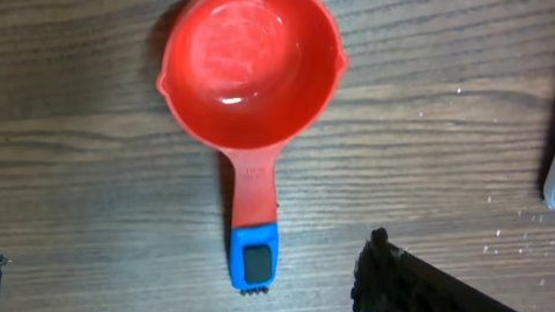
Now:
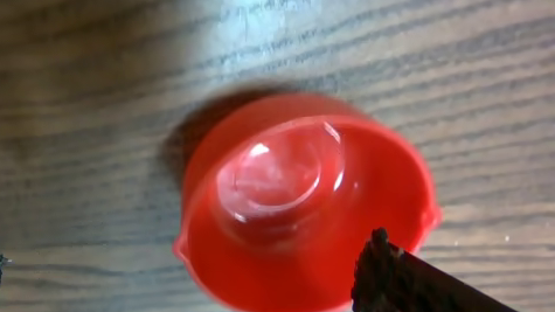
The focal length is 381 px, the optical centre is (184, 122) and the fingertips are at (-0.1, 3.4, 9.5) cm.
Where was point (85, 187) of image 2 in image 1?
[92, 64]
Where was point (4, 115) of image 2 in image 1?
[32, 4]
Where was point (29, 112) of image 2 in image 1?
[51, 2]
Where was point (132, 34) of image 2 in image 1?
out of view
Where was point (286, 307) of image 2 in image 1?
[244, 143]
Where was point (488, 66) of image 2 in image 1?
out of view
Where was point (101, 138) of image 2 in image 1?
[104, 24]
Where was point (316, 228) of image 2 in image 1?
[268, 91]
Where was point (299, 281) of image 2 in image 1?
[255, 128]
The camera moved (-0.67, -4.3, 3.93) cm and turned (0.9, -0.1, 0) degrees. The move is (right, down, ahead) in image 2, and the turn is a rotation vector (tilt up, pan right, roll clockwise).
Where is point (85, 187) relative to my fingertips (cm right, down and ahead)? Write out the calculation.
In image 1: (92, 64)
Lens distortion: small
Without the rotation = (92, 64) rotated by (-0.9, 0.1, 0) degrees = (93, 70)
Disparity in y = 70 - 187 = -117 px
Pixels from centre = 70 - 122 = -52 px
Depth = (focal length * move down - pixels from centre * move ahead) / disparity = (381 * (-4.3) - (-52) * 3.93) / (-117) = (-1638.3 - (-204.36)) / (-117) = -1433.94 / (-117) = 12.3 cm
Right of the camera = (x - centre x) * depth / focal length = (85 - 184) * 12.3 / 381 = -3.2 cm
Down from the camera = (y - centre y) * depth / focal length = (187 - 122) * 12.3 / 381 = 2.1 cm
Offset = (right, down, depth) - fingertips = (-3.2, 2.1, 12.3) - (-0.1, 3.4, 9.5) = (-3.1, -1.3, 2.8) cm
Between the fingers? no
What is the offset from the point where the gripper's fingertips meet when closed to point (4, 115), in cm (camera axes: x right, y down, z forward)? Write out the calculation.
In image 1: (32, 4)
Lens distortion: small
Without the rotation = (32, 4) rotated by (-0.9, 0.1, 0) degrees = (33, 11)
Disparity in y = 11 - 115 = -104 px
Pixels from centre = 11 - 122 = -111 px
Depth = (focal length * move down - pixels from centre * move ahead) / disparity = (381 * (-4.3) - (-111) * 3.93) / (-104) = (-1638.3 - (-436.23)) / (-104) = -1202.07 / (-104) = 11.6 cm
Right of the camera = (x - centre x) * depth / focal length = (4 - 184) * 11.6 / 381 = -5.5 cm
Down from the camera = (y - centre y) * depth / focal length = (115 - 122) * 11.6 / 381 = -0.2 cm
Offset = (right, down, depth) - fingertips = (-5.5, -0.2, 11.6) - (-0.1, 3.4, 9.5) = (-5.4, -3.6, 2.1) cm
Between the fingers? no
